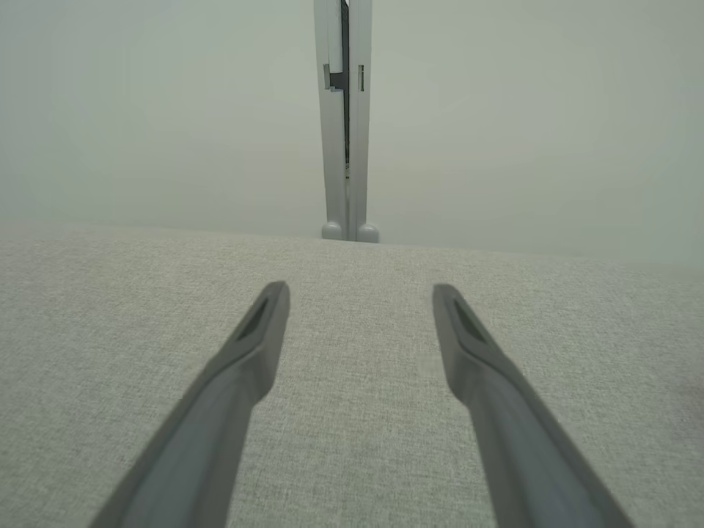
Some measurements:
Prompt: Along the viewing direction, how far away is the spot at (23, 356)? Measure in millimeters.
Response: 231 mm.

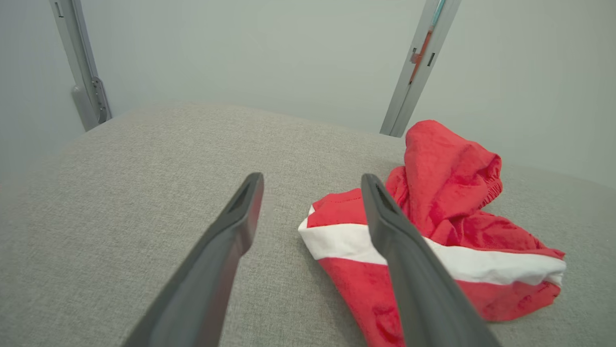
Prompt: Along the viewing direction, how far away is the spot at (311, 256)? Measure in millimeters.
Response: 221 mm.

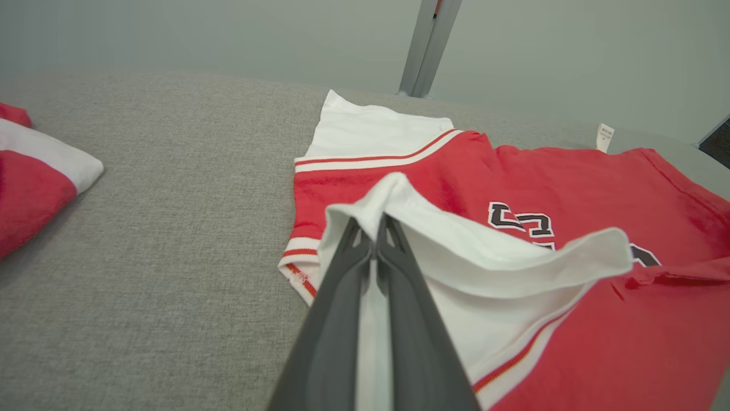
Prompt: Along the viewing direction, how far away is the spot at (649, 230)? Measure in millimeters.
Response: 233 mm.

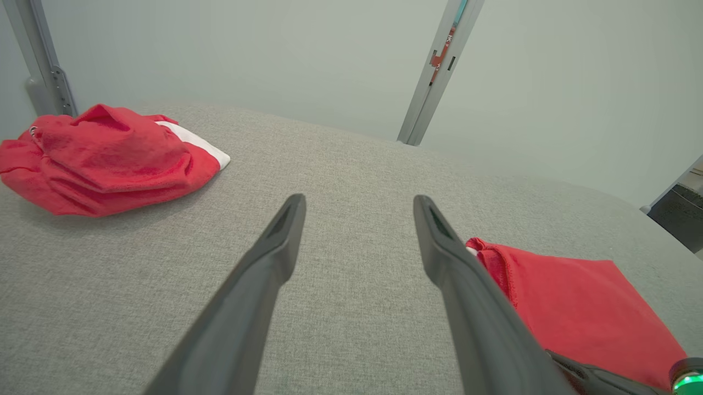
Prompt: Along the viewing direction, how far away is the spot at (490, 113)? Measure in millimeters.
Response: 757 mm.

